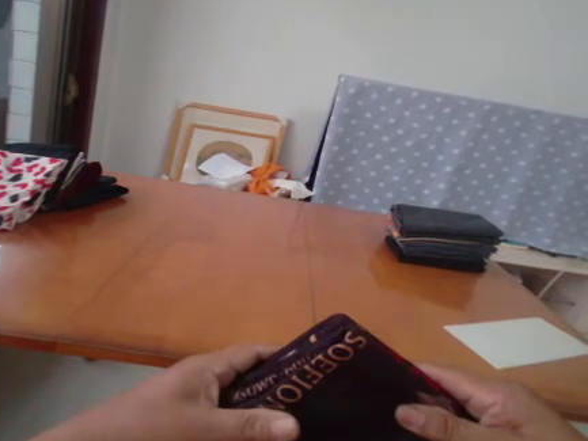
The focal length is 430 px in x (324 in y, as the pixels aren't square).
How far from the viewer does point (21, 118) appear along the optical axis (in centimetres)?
164.3

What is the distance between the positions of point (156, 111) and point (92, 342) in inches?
64.30

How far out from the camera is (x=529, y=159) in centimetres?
176.3

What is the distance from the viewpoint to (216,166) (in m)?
1.84

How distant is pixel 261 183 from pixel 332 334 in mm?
1471

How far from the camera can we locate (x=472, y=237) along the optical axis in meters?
0.91

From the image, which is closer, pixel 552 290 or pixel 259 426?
pixel 259 426

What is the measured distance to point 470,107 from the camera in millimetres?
1646

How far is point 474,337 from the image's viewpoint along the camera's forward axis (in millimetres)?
656

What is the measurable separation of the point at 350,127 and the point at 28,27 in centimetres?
127.5

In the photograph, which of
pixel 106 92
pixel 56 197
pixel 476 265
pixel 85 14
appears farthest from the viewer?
pixel 106 92

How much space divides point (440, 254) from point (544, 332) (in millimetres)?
260

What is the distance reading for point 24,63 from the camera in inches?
60.30

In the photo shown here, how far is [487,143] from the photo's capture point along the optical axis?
68.54 inches

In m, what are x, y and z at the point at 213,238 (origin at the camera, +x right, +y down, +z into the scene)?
(-0.162, 0.046, 0.883)

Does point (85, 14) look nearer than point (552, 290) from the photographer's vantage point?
Yes

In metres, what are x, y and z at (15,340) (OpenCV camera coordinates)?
(-0.319, 0.181, 0.518)

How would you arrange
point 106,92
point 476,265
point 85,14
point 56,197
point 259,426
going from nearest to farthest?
point 259,426 < point 56,197 < point 476,265 < point 85,14 < point 106,92

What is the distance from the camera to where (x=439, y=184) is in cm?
181.6

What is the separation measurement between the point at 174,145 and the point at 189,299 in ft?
4.96

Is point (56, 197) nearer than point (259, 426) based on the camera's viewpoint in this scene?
No

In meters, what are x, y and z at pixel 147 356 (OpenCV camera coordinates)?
(-0.164, 0.201, 0.512)

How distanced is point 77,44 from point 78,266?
1275 mm
